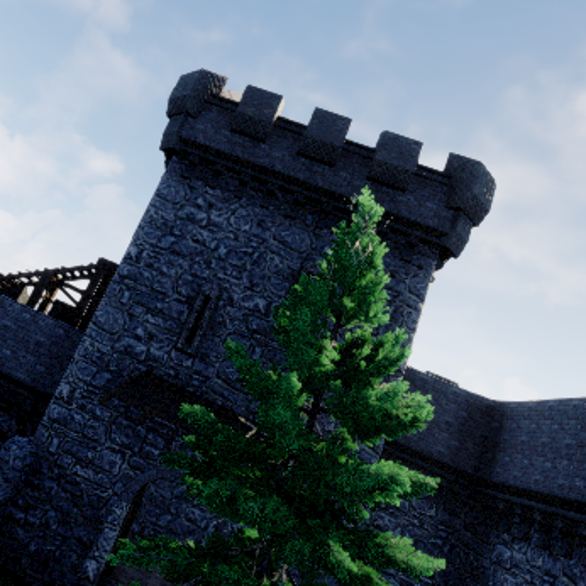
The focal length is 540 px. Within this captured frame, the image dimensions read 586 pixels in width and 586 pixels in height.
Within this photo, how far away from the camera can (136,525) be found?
2370 centimetres

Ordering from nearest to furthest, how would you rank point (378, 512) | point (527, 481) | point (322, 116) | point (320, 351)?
point (320, 351) → point (527, 481) → point (322, 116) → point (378, 512)

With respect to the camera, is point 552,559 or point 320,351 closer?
point 320,351

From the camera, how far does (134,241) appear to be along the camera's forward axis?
59.6ft

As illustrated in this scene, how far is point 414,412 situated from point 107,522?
1107cm

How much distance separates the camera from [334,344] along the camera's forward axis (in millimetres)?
9918

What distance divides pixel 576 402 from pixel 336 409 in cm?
982

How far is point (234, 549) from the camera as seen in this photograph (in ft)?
29.4

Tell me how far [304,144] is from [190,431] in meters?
10.0

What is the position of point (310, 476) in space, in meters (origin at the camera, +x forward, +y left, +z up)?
(8.82, -0.18, -2.67)

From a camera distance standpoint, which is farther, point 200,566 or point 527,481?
point 527,481

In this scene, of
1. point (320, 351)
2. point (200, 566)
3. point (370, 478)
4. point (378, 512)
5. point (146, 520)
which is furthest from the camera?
point (146, 520)

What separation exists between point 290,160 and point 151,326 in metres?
7.47

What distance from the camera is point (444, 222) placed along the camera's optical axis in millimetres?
19054

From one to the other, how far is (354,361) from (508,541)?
37.8ft

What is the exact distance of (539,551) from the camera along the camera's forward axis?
55.5 ft

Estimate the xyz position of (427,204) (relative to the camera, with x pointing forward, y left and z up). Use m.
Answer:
(19.13, -4.41, 3.12)

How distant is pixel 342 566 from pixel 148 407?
33.6 feet

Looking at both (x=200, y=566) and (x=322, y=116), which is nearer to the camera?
(x=200, y=566)

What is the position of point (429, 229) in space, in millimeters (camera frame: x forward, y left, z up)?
(18948, -4377, 2237)

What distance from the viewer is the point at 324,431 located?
17.6 metres

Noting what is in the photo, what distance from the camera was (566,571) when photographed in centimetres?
1563

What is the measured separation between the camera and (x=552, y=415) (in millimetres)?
17341
